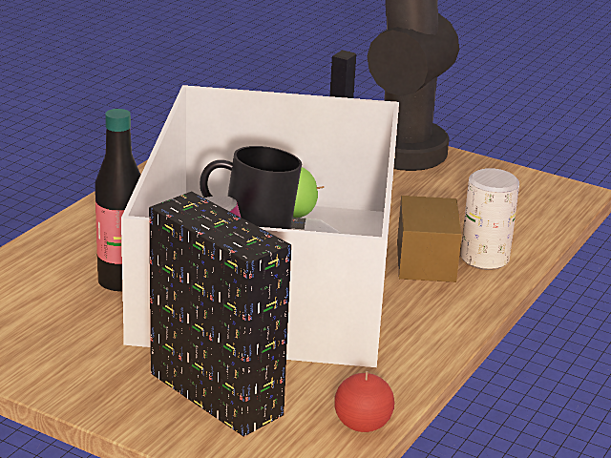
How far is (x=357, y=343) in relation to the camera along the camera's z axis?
1.58m

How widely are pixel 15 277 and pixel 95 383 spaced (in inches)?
10.39

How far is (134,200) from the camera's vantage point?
5.164ft

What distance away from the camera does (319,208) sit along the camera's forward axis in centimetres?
194.2

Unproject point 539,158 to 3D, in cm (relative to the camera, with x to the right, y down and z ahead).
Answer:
(64.8, -19.4, 377.2)

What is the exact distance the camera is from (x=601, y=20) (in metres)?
4.83

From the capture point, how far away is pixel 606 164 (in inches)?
147.99

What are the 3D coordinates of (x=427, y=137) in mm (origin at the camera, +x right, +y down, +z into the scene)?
(186, -140, 2089)

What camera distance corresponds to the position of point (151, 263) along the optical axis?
1493mm

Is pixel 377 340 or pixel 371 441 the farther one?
pixel 377 340

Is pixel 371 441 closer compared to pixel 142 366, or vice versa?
pixel 371 441

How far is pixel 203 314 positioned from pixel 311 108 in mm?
513

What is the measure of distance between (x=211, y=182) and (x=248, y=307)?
57.9 centimetres

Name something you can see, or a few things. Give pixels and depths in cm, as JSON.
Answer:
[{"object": "box", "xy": [429, 239], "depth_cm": 175.1}]

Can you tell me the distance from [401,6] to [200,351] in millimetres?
729

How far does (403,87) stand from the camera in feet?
6.62

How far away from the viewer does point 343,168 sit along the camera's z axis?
6.288 feet
